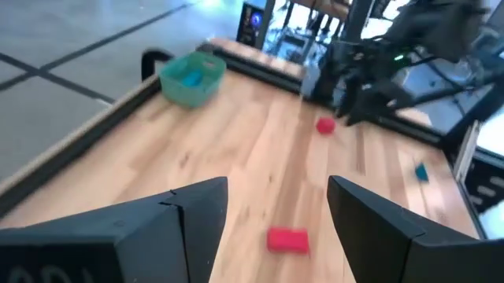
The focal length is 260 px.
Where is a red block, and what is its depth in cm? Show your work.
Location: (287, 240)
Endpoints: (266, 238), (308, 241)
Span in pixels = sqrt((308 - 266)^2 + (241 - 238)^2) = 42 px
Physical span: about 6.4 cm
Distance from the camera = focal length * physical span / span in pixels = 260 * 6.4 / 42 = 39.6 cm
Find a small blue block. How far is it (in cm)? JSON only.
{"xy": [420, 172], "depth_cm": 58.9}
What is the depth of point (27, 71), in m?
1.79
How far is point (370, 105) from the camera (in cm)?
42.3
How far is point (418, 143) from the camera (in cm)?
69.2
